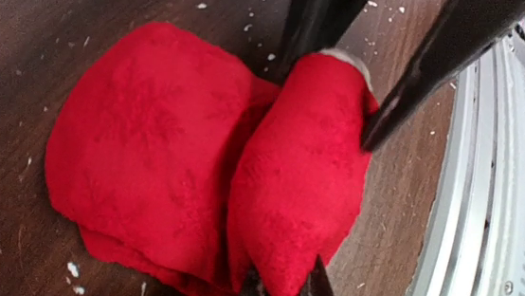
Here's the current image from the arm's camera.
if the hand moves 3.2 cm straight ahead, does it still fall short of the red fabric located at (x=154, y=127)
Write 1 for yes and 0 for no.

0

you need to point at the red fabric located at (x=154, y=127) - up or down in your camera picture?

The gripper should go up.

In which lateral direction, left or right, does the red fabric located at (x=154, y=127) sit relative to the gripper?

I'm going with left.

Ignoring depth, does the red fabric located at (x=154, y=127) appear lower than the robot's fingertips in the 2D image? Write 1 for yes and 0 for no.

0.

